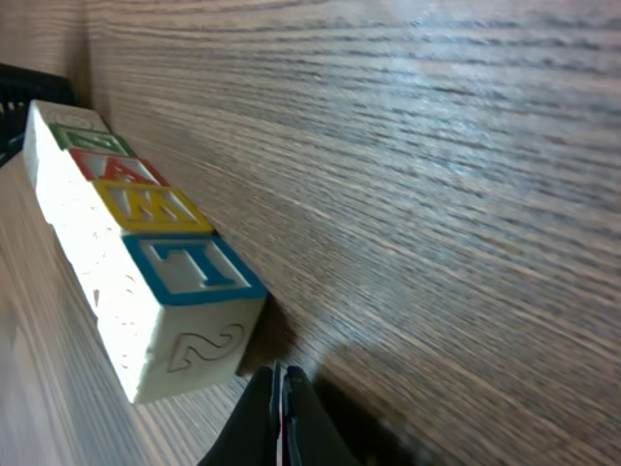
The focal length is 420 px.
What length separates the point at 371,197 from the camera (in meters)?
0.087

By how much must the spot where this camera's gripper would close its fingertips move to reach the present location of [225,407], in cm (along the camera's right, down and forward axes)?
(-1.8, 1.6, 2.7)

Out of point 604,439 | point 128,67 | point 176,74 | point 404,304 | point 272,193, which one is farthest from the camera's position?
point 128,67

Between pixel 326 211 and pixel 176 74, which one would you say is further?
pixel 176 74

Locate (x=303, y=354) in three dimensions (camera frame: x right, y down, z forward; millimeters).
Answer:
(-2, 29, 100)

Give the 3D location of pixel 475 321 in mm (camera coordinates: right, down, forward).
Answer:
(27, 15, 72)

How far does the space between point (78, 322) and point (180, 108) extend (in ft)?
0.473

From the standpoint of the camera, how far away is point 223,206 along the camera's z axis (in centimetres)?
12.3

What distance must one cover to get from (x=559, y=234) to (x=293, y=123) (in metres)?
0.063

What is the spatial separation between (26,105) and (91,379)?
0.471 feet

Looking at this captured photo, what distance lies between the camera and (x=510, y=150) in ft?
0.225

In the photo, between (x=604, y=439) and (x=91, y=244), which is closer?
(x=604, y=439)

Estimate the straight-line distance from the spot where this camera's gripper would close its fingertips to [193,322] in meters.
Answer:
0.024

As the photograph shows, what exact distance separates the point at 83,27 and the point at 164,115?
0.390 ft

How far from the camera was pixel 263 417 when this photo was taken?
6.8 centimetres

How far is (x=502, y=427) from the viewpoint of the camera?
0.069 meters

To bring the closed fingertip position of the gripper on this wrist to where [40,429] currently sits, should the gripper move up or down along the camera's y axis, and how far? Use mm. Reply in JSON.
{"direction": "down", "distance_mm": 100}

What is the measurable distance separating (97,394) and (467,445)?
0.184 metres

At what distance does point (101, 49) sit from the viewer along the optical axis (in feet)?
0.645

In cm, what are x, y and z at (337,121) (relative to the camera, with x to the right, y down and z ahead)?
(0.6, -2.5, 9.3)

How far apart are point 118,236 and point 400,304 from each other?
69mm

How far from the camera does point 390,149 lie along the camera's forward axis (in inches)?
3.30

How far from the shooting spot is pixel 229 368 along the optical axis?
110mm

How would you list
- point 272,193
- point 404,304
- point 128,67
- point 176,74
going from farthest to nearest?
point 128,67 > point 176,74 > point 272,193 > point 404,304

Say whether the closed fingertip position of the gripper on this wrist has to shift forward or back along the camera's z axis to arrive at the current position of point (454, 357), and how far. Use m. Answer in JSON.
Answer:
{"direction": "back", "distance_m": 0.020}

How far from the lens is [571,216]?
0.206 ft
